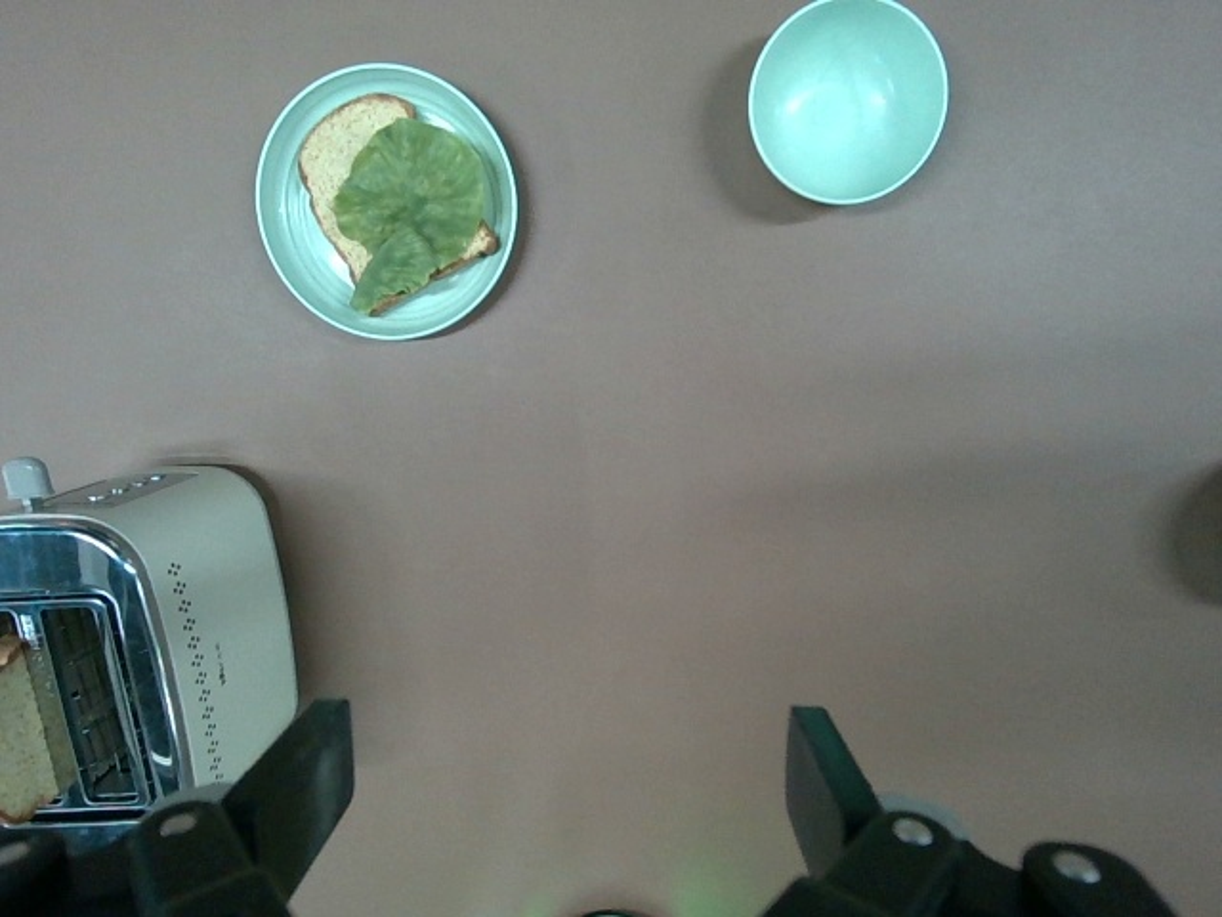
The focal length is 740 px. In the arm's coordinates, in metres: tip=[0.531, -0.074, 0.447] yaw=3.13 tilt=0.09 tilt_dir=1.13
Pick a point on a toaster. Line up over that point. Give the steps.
Toaster: at (142, 587)
Where the gripper would land: (624, 451)
Error right in the image ≈ -0.300 m
Error up in the image ≈ -0.055 m
Image right, in the arm's axes = (cos(yaw), sin(yaw)) = (cos(3.13), sin(3.13)) = (-1.000, 0.012)
Image up, in the arm's axes = (-sin(yaw), cos(yaw)) = (-0.012, -1.000)
Move = error right × image right + error up × image up = -0.300 × (-1.000, 0.012) + (-0.055) × (-0.012, -1.000) = (0.301, 0.051) m
Target = tip + move = (0.531, -0.074) + (0.301, 0.051) = (0.832, -0.023) m
Length of the move = √(0.301² + 0.051²) = 0.305 m
Lined up before the move (within 0.02 m)? 0.305 ≥ 0.02, so no
